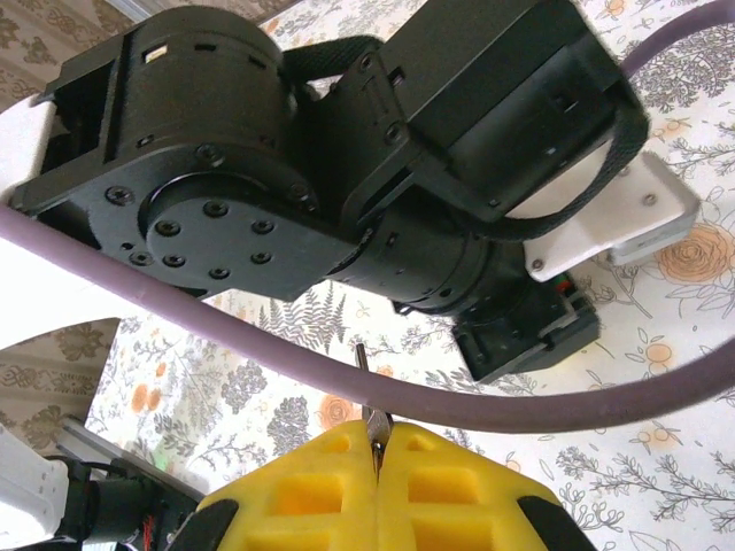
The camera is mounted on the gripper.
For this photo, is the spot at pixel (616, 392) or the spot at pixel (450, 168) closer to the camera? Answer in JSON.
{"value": "spot at pixel (616, 392)"}
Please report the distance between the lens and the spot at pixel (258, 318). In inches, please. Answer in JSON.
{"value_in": 20.0}
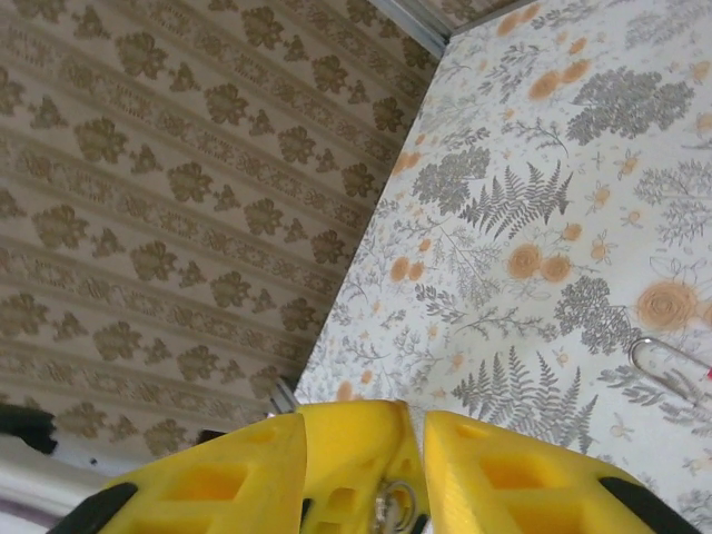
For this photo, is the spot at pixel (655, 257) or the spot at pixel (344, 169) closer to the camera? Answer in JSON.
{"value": "spot at pixel (655, 257)"}
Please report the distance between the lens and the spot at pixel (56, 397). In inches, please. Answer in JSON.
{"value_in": 26.3}
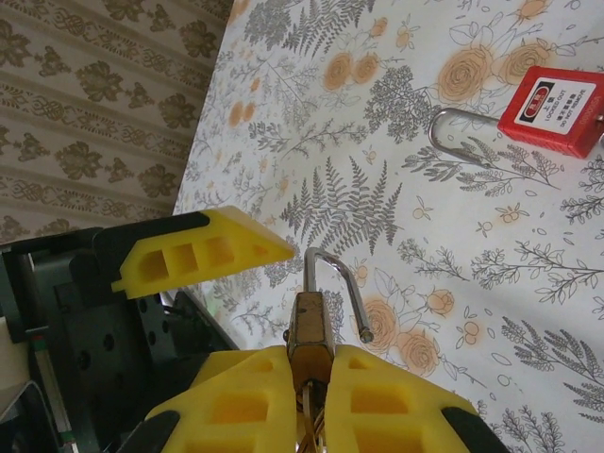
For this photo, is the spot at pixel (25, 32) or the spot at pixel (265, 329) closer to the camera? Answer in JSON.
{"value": "spot at pixel (265, 329)"}
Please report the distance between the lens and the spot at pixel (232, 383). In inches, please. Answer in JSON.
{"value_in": 2.9}
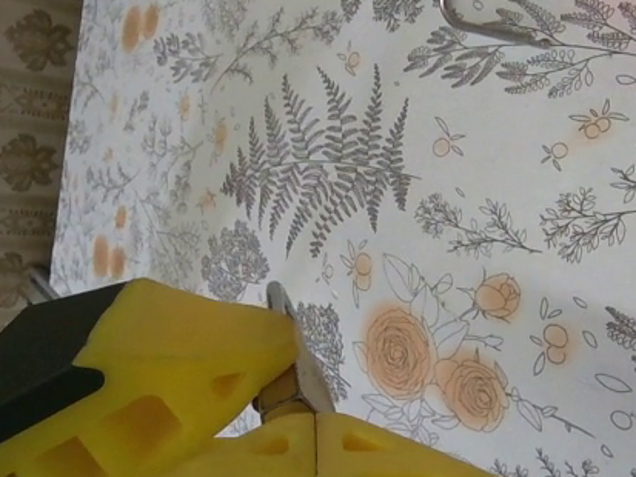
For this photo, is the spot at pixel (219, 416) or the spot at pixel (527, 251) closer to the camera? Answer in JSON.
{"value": "spot at pixel (219, 416)"}
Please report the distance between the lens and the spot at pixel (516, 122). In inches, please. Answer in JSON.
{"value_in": 8.8}
